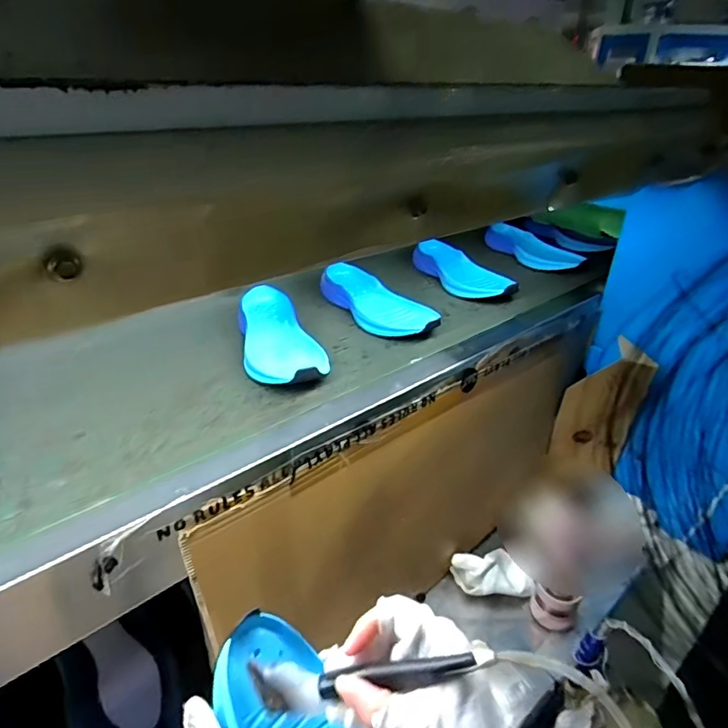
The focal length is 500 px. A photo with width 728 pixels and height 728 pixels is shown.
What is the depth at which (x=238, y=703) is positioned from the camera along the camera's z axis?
34.1 centimetres

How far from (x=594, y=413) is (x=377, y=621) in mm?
761

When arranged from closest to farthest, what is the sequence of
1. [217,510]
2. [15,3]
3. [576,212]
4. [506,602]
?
[15,3] < [217,510] < [506,602] < [576,212]

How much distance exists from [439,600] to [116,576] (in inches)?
23.50

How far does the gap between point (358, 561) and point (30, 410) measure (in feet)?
1.76

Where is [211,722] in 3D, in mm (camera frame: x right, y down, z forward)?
(-96, 225, 320)

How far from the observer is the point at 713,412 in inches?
32.97

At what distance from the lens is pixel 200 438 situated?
51.1cm

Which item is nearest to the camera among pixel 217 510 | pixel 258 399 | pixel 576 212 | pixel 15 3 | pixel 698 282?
pixel 15 3

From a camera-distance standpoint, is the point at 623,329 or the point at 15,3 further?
the point at 623,329

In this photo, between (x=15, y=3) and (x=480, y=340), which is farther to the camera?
(x=480, y=340)

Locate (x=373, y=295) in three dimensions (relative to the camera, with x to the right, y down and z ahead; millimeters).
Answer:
(16, -109, 795)

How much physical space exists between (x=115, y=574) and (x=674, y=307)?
2.685 ft

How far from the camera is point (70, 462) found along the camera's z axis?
478 mm

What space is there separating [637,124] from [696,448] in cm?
61.8

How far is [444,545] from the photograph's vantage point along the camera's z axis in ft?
2.76

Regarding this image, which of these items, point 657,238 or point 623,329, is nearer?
point 657,238

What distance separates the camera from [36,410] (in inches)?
22.23

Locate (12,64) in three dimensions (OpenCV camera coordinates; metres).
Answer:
(-0.211, -0.180, 0.301)

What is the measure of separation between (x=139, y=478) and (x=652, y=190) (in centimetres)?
75.4

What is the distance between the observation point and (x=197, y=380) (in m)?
0.62

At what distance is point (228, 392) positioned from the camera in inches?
23.29

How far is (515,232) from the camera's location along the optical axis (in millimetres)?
1077
